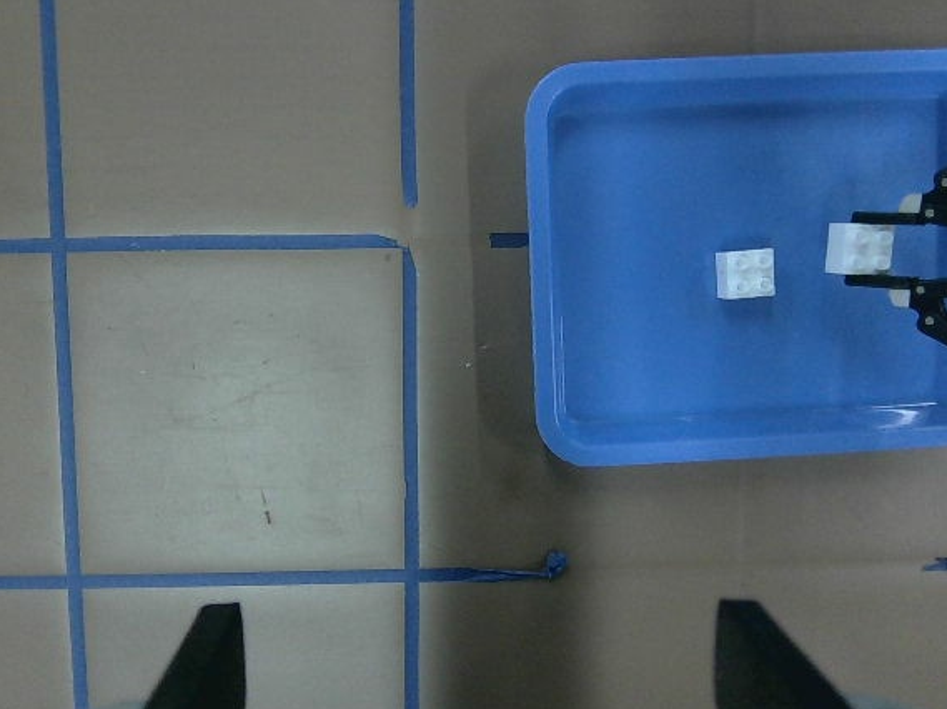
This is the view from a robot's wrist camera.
To bring the tool in line with the white block near column 743, row 272, nudge it right.
On the wrist cam picture, the white block near column 743, row 272 is away from where the fingers aim, vertically, by 6.0 cm up.
The approach depth from the fingertips to the white block near column 743, row 272 is about 36.5 cm.
